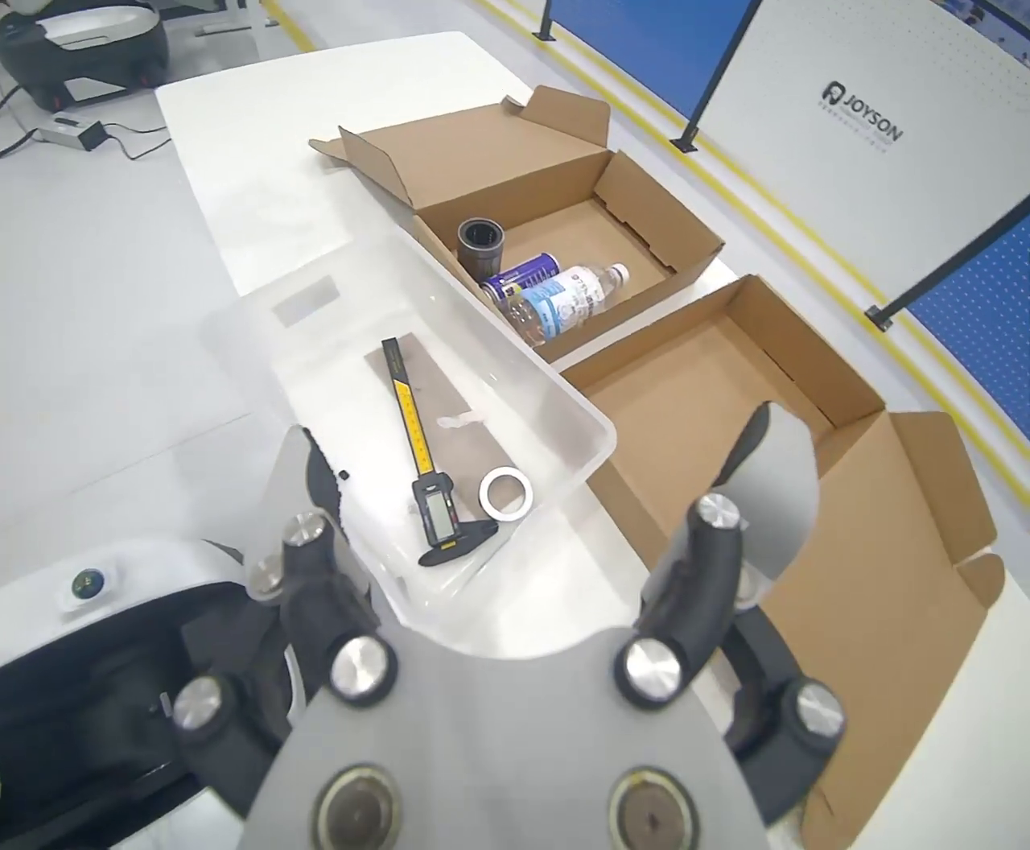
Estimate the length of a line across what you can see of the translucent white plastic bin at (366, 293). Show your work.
Physical size ≈ 30.8 cm
Opposite edges: (322, 257), (515, 533)
Apparent size = √((515 − 322)² + (533 − 257)²) = 337 px
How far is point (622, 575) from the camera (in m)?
0.350
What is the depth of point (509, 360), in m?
0.364
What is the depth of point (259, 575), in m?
0.080
